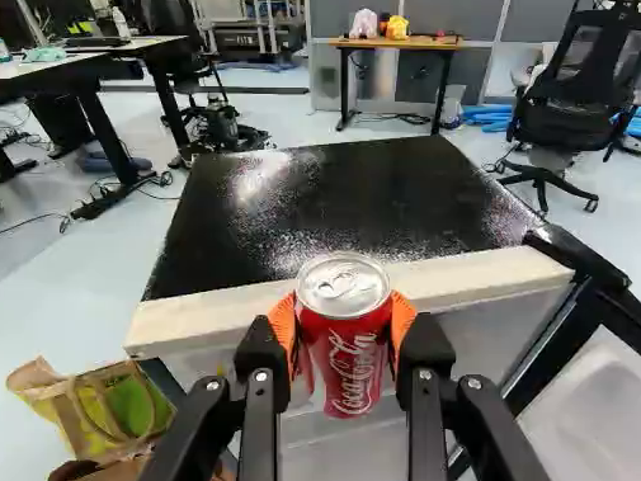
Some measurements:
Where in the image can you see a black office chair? 581,80
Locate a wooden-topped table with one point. 444,46
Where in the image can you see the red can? 347,364
